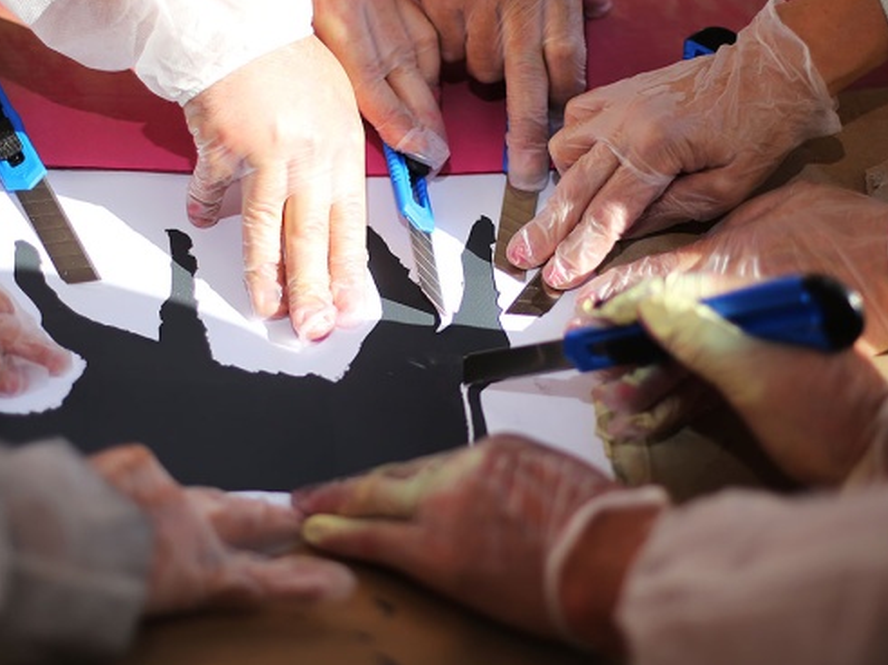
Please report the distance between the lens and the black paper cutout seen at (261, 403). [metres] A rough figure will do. Roughly 0.68 metres
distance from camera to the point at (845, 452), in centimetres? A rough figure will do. Roughly 60 centimetres
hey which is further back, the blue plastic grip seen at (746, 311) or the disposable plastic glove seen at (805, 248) The disposable plastic glove
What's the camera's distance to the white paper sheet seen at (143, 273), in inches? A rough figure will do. Roughly 28 inches
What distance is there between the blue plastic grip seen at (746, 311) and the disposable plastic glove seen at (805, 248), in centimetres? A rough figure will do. Roughly 14 centimetres
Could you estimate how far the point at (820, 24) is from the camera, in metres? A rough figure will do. Roughly 0.75 metres
